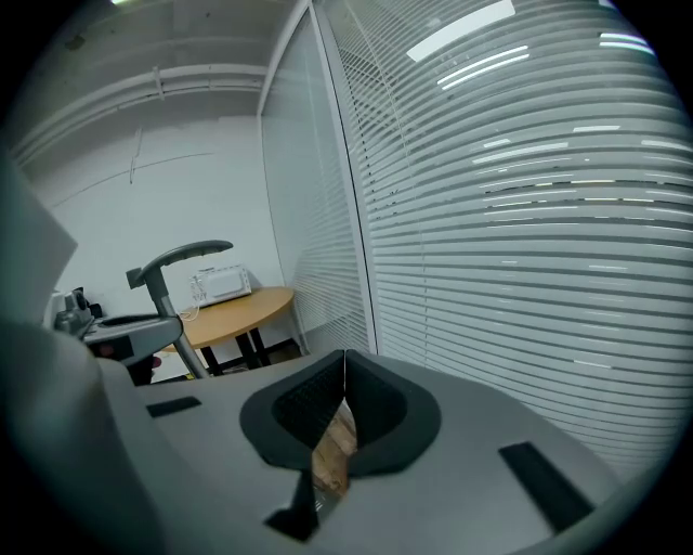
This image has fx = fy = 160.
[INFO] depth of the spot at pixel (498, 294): 0.182 m
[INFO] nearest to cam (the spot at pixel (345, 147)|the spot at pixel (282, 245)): The spot at pixel (345, 147)
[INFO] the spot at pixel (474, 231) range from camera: 0.195 m
